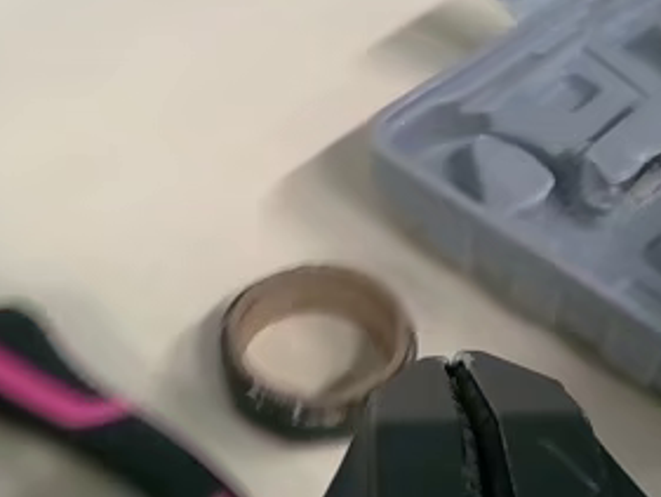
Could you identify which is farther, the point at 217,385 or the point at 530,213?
the point at 530,213

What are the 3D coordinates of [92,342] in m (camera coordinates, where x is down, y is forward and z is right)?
(0.020, 0.196, -0.049)

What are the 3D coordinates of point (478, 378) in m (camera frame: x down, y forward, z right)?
(0.012, 0.083, 0.014)

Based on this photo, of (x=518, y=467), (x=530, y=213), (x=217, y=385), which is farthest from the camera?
(x=530, y=213)

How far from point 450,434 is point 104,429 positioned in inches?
4.19

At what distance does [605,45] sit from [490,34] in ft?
0.120

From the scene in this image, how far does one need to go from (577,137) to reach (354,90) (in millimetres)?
64

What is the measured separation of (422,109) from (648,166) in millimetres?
63

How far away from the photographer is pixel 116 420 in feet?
0.551

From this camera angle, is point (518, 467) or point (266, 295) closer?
point (518, 467)

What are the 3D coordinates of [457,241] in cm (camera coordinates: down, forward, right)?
(-0.1, 21.4, 3.0)

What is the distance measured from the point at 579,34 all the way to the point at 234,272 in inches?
5.75

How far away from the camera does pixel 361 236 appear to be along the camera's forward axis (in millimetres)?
222

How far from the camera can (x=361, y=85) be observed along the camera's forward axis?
268 millimetres

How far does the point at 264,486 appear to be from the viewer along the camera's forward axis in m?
0.177

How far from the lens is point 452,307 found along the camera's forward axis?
0.687ft

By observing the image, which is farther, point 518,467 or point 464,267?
point 464,267

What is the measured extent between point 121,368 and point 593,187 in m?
0.125

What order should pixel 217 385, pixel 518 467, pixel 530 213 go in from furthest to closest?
pixel 530 213
pixel 217 385
pixel 518 467

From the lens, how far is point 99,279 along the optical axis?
8.20 inches

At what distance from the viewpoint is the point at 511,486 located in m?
0.067

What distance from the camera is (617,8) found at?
12.11 inches

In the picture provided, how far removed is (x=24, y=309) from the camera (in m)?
0.185
